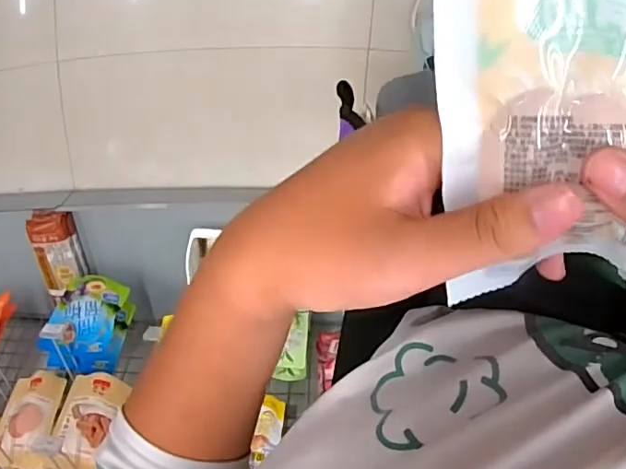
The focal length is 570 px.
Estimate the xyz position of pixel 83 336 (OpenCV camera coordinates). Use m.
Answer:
(-0.546, 0.212, 1.218)

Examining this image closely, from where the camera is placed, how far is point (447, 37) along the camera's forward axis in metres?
0.167

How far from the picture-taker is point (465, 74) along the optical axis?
17.0 cm

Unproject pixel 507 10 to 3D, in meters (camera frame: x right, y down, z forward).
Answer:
(0.055, -0.070, 0.158)

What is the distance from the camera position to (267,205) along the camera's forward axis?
0.239m

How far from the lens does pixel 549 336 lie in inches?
9.59

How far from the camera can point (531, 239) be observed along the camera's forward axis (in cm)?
17.2

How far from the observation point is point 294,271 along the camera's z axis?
0.218 metres

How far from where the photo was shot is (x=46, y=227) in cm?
135.2

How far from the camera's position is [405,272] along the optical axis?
0.194 metres

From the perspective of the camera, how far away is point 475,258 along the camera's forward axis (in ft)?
0.600
